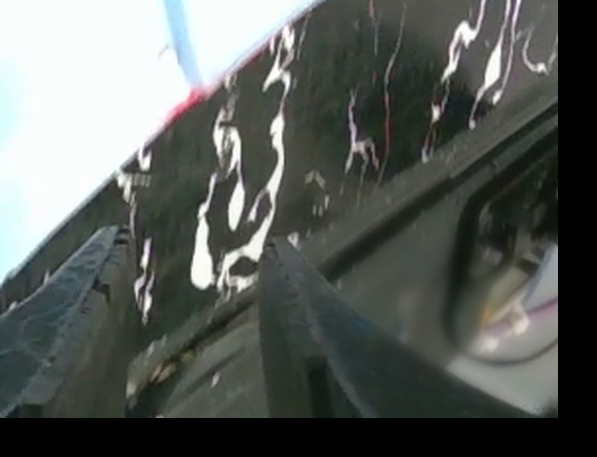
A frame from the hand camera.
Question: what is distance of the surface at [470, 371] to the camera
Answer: about 53.4 cm

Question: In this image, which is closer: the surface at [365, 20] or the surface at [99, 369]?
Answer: the surface at [99, 369]

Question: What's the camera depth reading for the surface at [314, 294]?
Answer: about 11.3 cm

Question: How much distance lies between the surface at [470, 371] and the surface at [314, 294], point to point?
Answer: about 44.4 cm

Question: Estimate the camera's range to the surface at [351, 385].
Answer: about 8.3 cm

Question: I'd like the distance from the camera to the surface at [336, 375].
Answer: about 8.6 cm

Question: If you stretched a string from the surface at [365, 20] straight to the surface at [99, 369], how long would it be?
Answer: about 19.8 cm

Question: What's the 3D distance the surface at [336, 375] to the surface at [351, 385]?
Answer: about 0.3 cm

